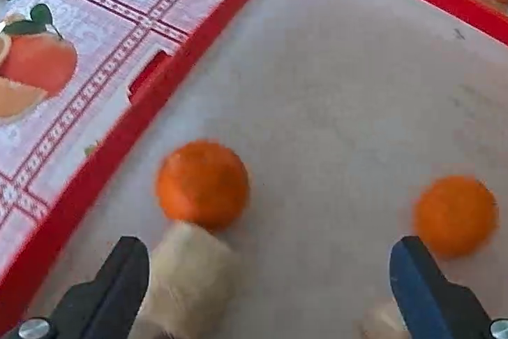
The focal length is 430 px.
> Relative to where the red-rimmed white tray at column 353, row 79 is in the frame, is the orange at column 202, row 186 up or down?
down
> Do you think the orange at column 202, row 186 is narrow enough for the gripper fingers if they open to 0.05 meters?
yes
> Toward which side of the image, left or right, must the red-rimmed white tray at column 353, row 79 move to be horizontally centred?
left
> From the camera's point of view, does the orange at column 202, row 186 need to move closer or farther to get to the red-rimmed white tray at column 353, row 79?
farther
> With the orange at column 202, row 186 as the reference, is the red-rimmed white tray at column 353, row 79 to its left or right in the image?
right
